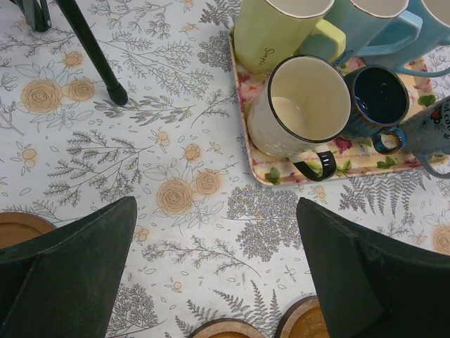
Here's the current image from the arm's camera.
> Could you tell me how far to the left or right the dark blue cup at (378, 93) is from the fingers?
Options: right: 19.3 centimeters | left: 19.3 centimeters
right: 19.3 centimeters
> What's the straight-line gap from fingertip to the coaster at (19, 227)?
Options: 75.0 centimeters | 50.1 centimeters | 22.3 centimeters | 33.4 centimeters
22.3 centimeters
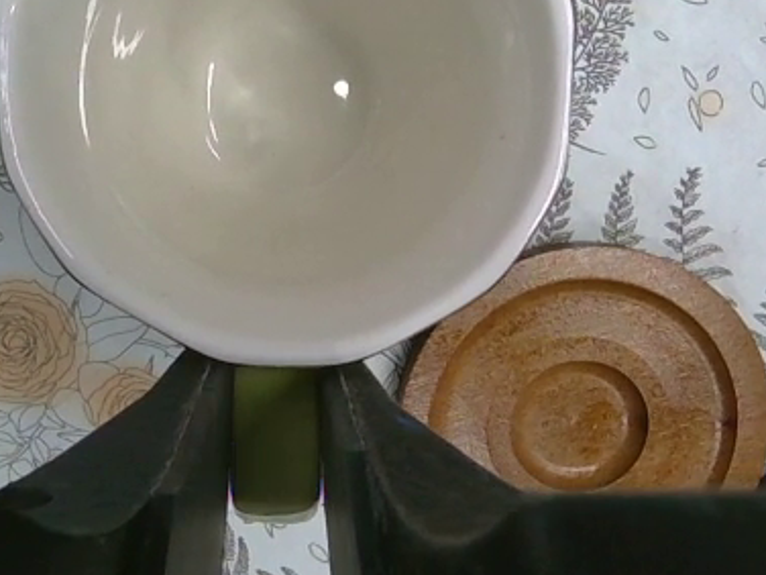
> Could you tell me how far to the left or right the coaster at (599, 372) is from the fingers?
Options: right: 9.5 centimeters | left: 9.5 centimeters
right: 9.5 centimeters
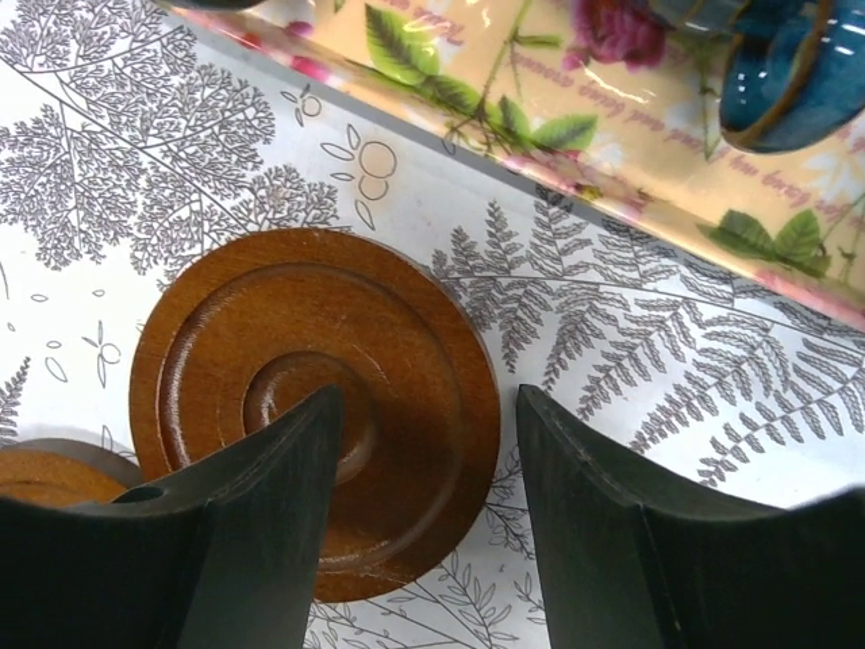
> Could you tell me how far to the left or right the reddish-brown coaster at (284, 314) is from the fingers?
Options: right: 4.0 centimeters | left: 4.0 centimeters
left: 4.0 centimeters
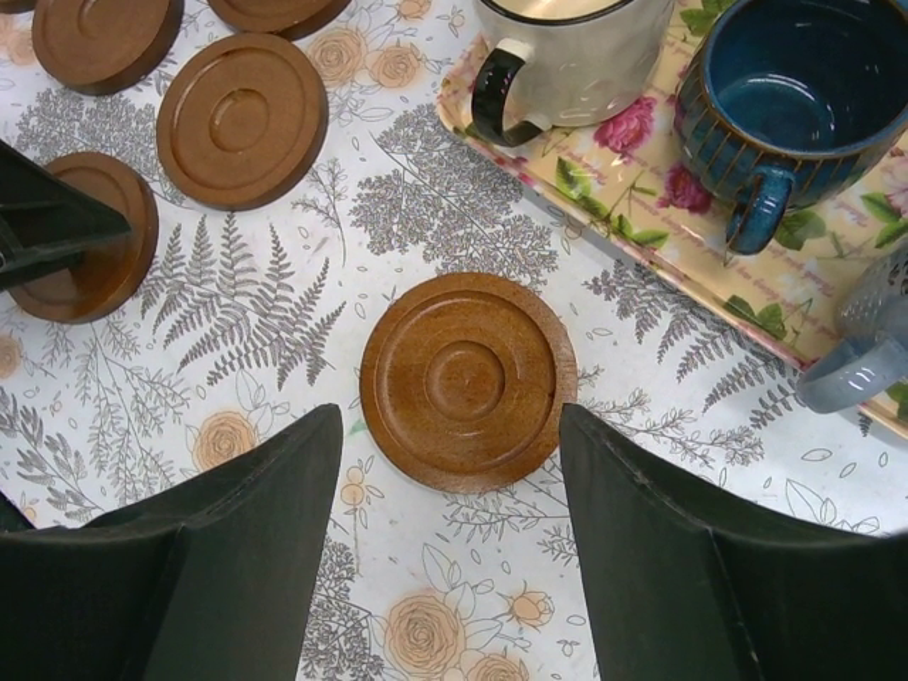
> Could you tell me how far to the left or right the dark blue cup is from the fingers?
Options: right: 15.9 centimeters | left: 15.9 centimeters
right: 15.9 centimeters
